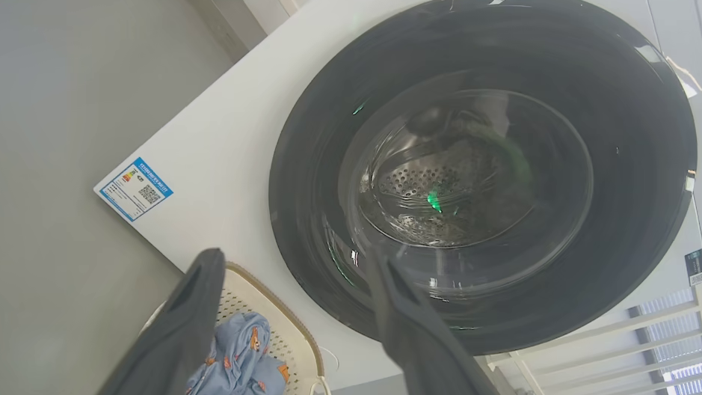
The distance from the door seen at [485, 169] to point [453, 382] is 47 centimetres.
The distance from the camera to the door seen at [485, 169] is 51 centimetres.
Weighing point [232, 138] against the white slatted rack seen at [649, 348] for camera distance, the nearer is point [232, 138].
